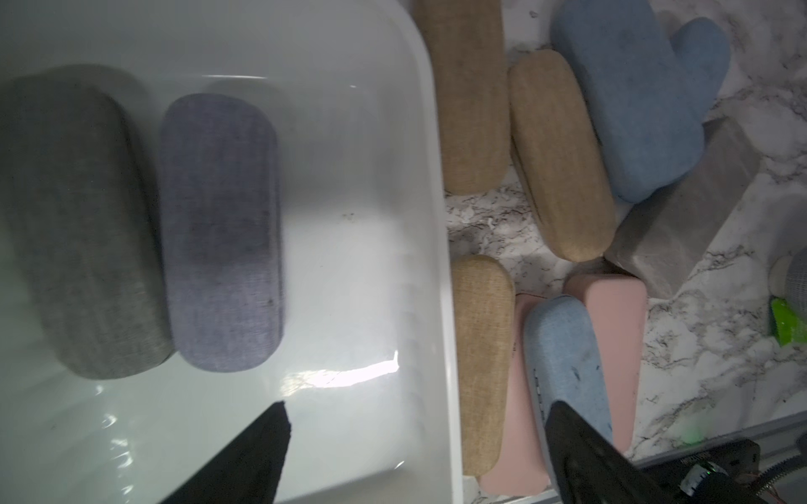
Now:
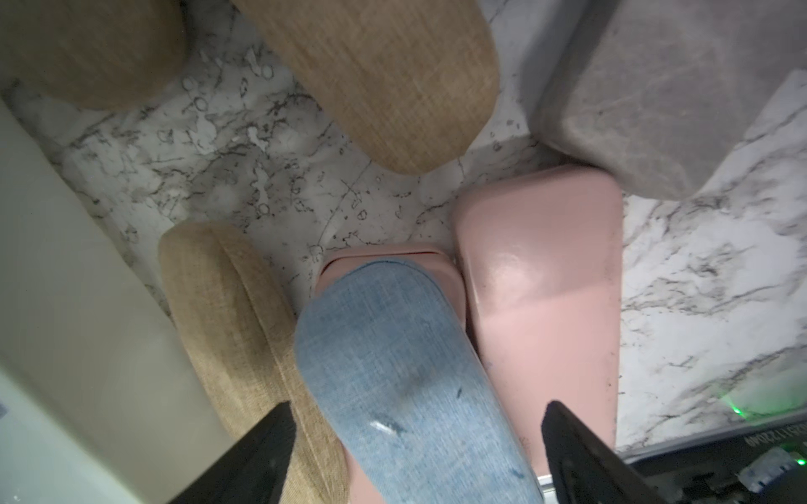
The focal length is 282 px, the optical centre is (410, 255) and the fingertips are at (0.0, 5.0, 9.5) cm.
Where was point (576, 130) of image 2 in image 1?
[637, 261]
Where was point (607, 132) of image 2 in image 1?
[647, 264]
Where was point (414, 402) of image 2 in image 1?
[584, 365]
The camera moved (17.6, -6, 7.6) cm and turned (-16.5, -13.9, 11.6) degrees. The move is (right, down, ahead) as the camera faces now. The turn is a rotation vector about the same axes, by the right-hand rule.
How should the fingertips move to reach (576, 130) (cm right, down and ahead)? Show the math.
Match in image 1: (637, 261)
Lens distortion: small
Corrected for the turn = (637, 261) rotated by (16.5, 13.9, -11.6) degrees = (791, 94)
Disparity in x = 791 - 576 = 215 px
Pixels from centre = 791 - 410 = 381 px
Depth = (focal length × move right - pixels from centre × move ahead) / disparity = (282 × 17.6 - 381 × 7.6) / 215 = (4963.2 - 2895.6) / 215 = 2067.6 / 215 = 9.6 cm
Right of the camera ≈ 5.6 cm
Down from the camera ≈ -4.0 cm
From the fingertips = (right, down, depth) - fingertips = (5.6, -4.0, 9.6) - (0.0, 5.0, 9.5) = (5.6, -9.0, 0.1) cm
Between the fingers? no
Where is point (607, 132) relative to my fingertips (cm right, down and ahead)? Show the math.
Match in image 1: (647, 264)
Lens distortion: small
Corrected for the turn = (647, 264) rotated by (16.5, 13.9, -11.6) degrees = (809, 94)
Disparity in x = 809 - 607 = 202 px
Pixels from centre = 809 - 410 = 399 px
Depth = (focal length × move right - pixels from centre × move ahead) / disparity = (282 × 17.6 - 399 × 7.6) / 202 = (4963.2 - 3032.4) / 202 = 1930.8 / 202 = 9.6 cm
Right of the camera ≈ 6.7 cm
Down from the camera ≈ -3.9 cm
From the fingertips = (right, down, depth) - fingertips = (6.7, -3.9, 9.6) - (0.0, 5.0, 9.5) = (6.7, -8.9, 0.1) cm
Between the fingers? no
